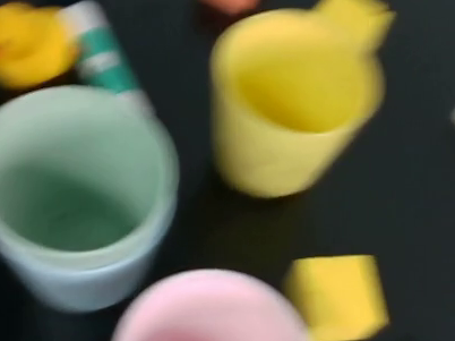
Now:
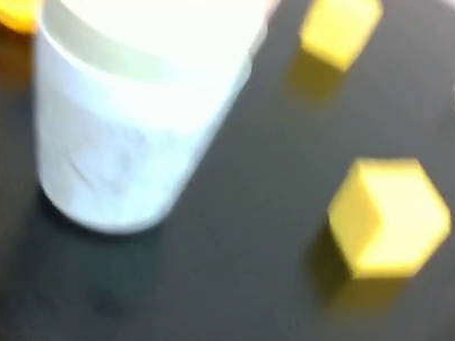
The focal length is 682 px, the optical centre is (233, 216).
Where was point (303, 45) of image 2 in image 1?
hidden
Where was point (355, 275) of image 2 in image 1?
out of view
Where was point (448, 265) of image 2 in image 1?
out of view
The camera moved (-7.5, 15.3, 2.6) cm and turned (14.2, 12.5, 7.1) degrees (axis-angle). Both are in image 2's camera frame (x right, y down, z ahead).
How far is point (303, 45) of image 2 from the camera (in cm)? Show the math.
Match in image 1: hidden, so can't triangulate
Depth ≈ 39.0 cm
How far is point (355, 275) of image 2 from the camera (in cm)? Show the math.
Match in image 1: out of view, so can't triangulate
Depth ≈ 28.0 cm
